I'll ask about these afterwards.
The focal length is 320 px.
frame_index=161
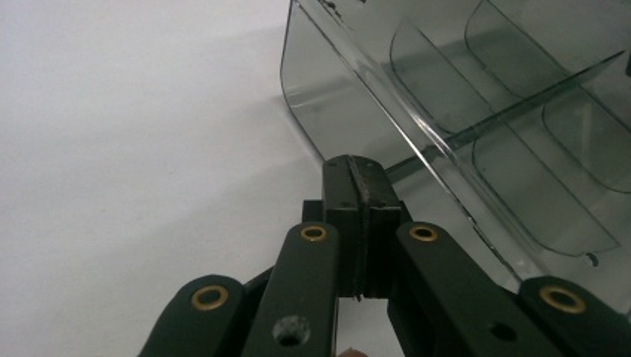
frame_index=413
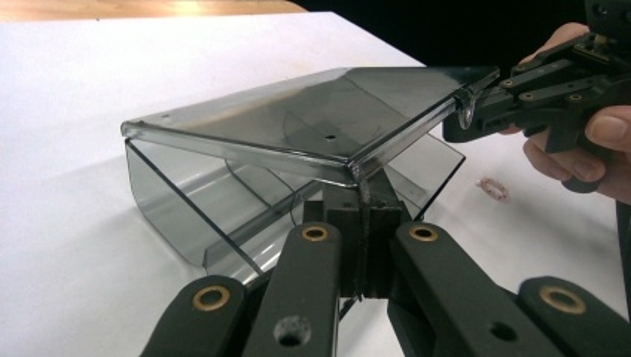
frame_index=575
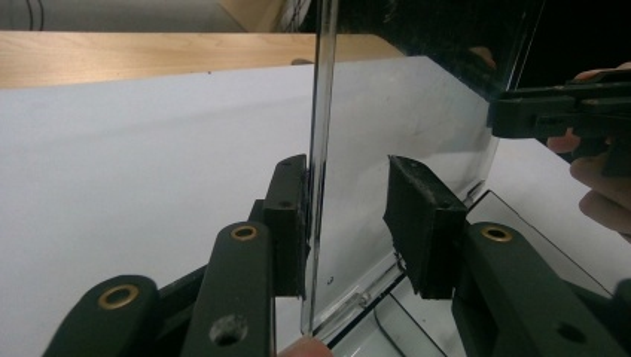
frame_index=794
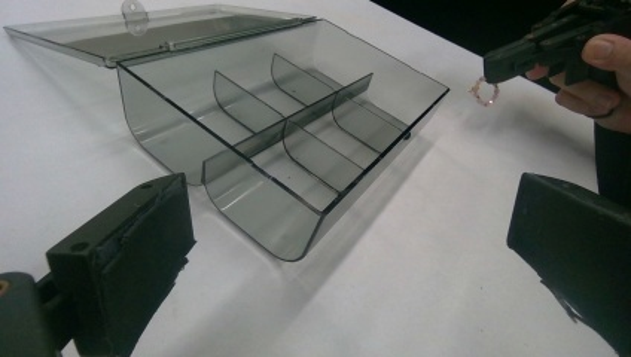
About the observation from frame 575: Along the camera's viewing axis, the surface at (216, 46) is 35.7 cm out.
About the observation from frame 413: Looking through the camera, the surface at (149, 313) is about 13.9 cm away.
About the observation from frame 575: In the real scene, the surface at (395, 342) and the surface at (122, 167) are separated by 18.1 cm, point to point.
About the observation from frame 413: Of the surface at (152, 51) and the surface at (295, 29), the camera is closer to the surface at (152, 51).
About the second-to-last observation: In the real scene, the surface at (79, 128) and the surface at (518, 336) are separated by 23.0 cm, point to point.
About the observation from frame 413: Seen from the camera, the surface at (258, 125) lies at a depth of 13.2 cm.
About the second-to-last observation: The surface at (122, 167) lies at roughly 18.5 cm from the camera.
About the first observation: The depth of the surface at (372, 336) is 9.8 cm.
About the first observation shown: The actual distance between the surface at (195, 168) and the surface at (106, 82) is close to 4.9 cm.
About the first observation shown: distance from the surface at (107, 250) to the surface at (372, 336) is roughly 8.2 cm
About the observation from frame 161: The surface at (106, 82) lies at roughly 11.9 cm from the camera.
